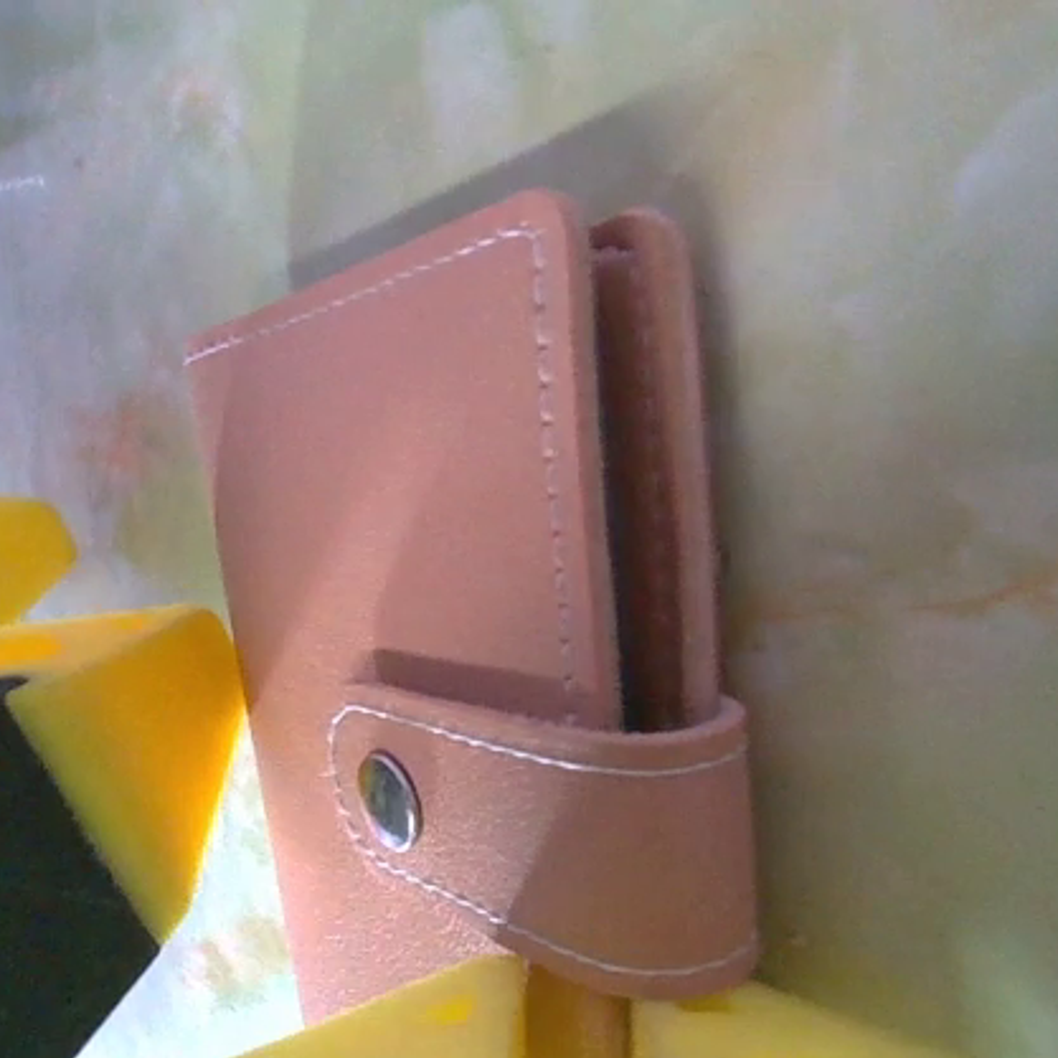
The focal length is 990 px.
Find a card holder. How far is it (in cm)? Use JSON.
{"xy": [460, 559], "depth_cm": 8.9}
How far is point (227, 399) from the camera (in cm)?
12.0
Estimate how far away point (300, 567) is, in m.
0.113
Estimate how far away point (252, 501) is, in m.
0.119
